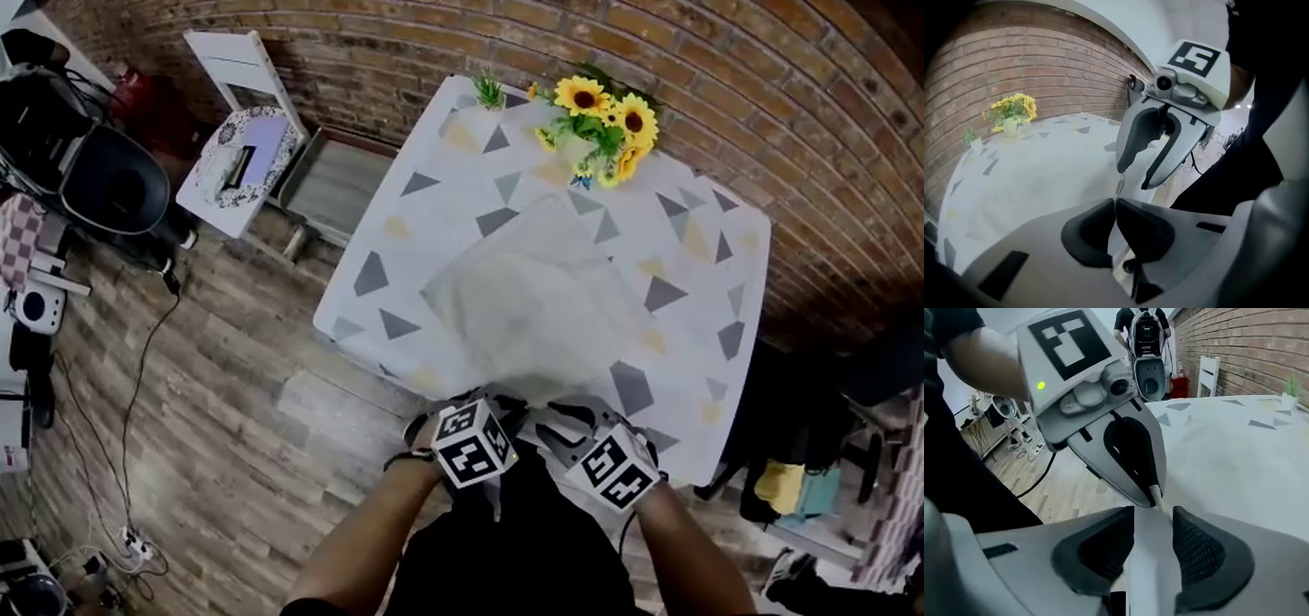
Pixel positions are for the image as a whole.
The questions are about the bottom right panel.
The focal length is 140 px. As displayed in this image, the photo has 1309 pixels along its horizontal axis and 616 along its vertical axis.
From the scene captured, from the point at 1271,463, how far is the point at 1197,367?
59.87 inches

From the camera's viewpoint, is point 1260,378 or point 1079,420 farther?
point 1260,378

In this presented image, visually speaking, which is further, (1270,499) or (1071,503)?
(1071,503)

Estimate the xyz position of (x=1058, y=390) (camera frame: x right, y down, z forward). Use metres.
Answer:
(-0.051, -0.057, 0.109)

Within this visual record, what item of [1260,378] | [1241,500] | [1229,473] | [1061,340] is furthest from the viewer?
[1260,378]

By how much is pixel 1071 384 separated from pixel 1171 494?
170mm

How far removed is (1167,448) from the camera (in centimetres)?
24.2

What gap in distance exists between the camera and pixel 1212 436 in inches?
8.99

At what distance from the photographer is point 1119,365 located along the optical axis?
11.7 cm

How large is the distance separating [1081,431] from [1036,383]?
58mm

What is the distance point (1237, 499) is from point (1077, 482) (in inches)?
52.41

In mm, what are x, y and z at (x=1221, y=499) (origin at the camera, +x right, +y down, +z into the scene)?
(129, 53, 142)

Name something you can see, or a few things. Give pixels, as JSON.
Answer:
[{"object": "person", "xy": [1123, 318]}]

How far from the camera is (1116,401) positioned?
0.138m

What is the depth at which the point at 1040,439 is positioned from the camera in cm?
231.4

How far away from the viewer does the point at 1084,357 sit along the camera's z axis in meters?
0.109

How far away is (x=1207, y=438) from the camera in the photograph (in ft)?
0.752

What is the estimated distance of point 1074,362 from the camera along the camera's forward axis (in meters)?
0.108
